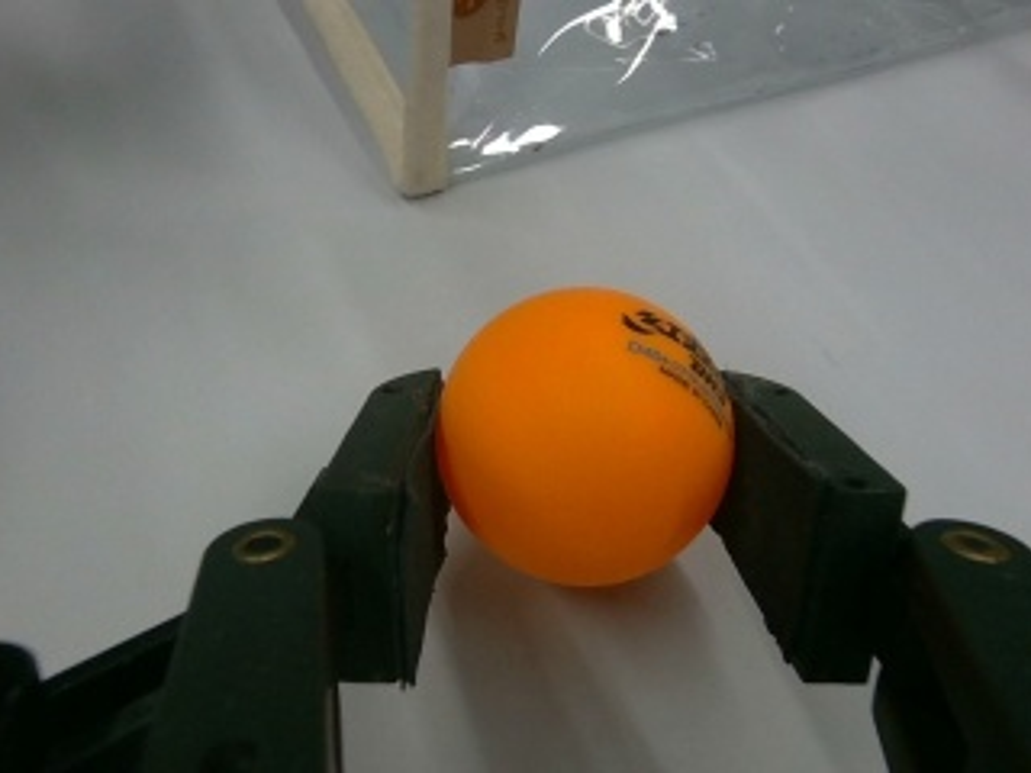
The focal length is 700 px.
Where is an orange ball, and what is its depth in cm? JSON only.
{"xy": [584, 433], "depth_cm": 6.6}
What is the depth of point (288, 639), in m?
0.052
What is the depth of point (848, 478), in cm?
6.8
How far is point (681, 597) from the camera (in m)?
0.114
